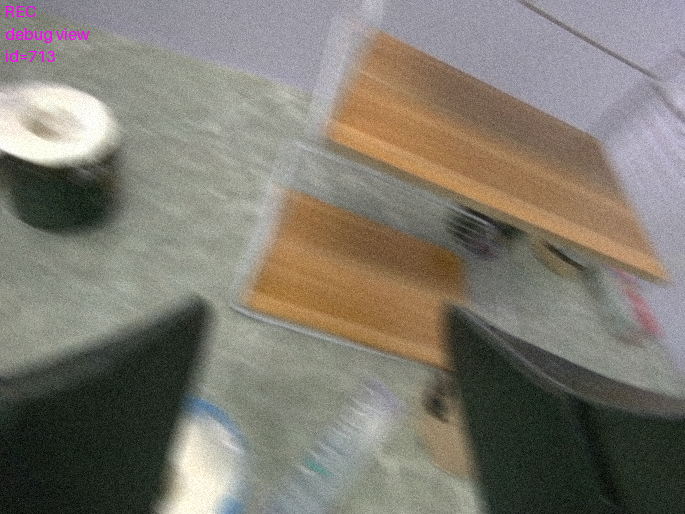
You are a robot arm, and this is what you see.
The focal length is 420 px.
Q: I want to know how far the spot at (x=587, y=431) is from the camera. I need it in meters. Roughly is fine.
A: About 0.06 m
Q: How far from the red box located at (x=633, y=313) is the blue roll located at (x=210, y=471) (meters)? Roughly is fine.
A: About 0.70 m
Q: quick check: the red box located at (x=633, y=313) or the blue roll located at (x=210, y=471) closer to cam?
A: The blue roll
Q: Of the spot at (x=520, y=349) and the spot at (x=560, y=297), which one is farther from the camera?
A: The spot at (x=560, y=297)
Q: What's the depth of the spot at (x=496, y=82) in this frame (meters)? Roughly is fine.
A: About 0.77 m
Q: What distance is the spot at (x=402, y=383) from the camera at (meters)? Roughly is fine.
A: About 0.48 m
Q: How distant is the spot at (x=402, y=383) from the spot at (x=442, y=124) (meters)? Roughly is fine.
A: About 0.29 m
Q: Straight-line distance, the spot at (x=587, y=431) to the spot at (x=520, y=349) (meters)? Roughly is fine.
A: About 0.04 m
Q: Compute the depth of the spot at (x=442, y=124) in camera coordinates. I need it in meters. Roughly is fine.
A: About 0.33 m
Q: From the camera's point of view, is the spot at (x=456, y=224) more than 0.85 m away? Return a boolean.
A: False
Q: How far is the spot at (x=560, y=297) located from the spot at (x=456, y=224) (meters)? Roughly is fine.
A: About 0.22 m
